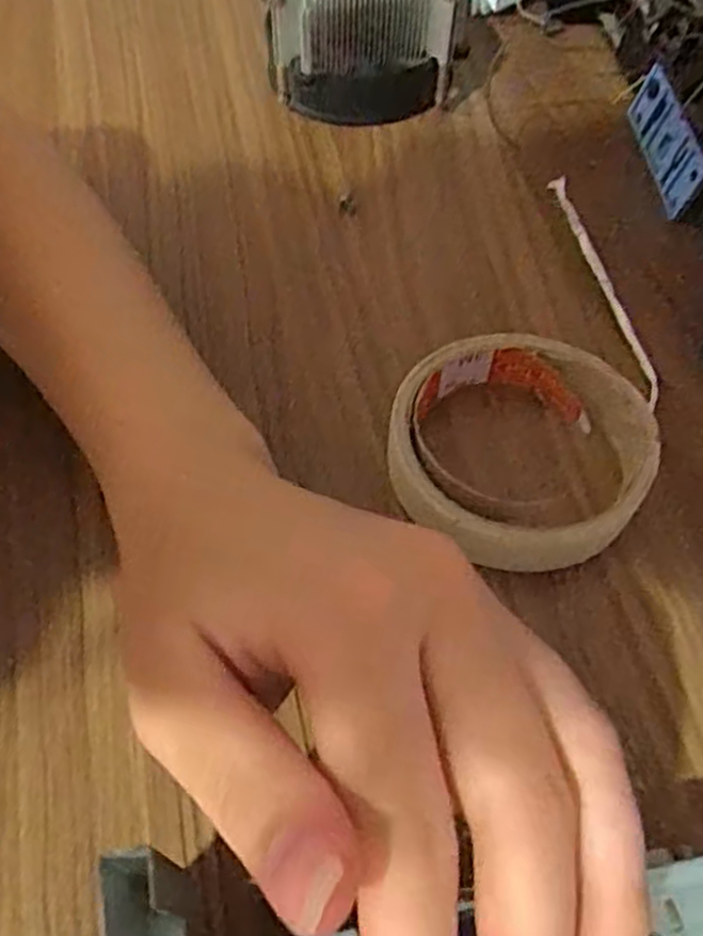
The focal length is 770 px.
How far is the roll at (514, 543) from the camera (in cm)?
26.6
